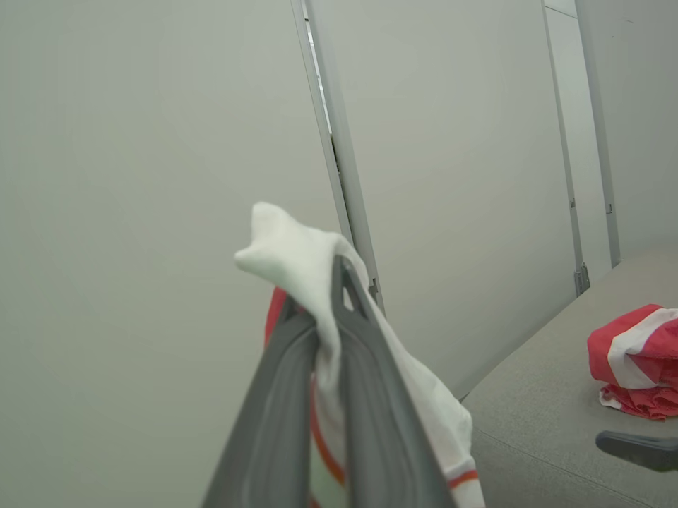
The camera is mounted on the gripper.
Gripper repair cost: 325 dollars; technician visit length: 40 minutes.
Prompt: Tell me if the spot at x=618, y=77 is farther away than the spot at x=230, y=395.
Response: Yes.

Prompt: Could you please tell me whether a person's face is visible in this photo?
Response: No, there is no face visible in this photo.

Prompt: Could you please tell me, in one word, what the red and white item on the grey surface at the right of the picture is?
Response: Cloth

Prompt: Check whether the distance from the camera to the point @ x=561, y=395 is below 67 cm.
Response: Yes.

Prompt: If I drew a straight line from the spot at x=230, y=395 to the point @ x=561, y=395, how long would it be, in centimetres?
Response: Around 52.8 cm.

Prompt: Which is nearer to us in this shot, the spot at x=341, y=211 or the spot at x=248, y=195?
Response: The spot at x=248, y=195.

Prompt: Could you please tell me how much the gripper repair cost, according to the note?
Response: 325 dollars

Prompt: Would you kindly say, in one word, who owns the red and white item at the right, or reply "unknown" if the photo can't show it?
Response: Unknown

